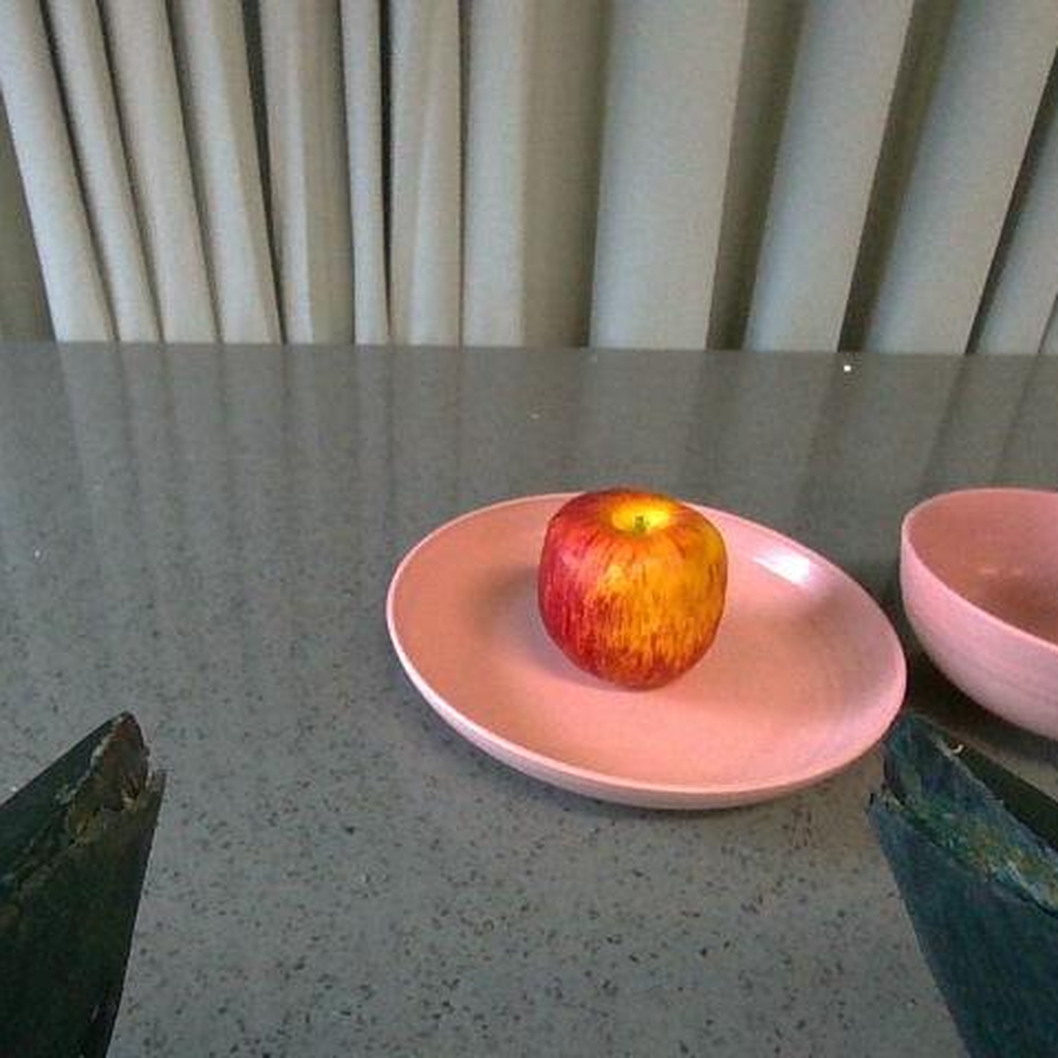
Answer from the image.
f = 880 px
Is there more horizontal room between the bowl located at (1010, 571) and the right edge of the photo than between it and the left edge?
no
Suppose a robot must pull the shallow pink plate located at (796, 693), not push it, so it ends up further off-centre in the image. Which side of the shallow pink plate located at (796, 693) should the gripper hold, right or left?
right
